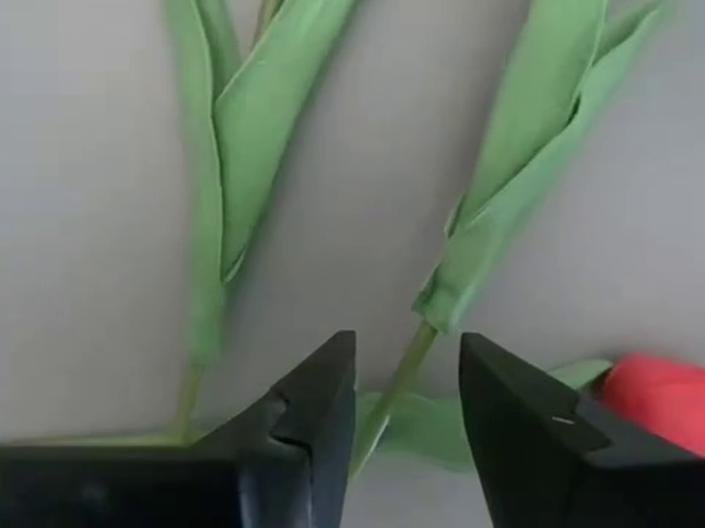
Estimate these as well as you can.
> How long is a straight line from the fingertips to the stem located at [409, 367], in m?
about 0.011 m
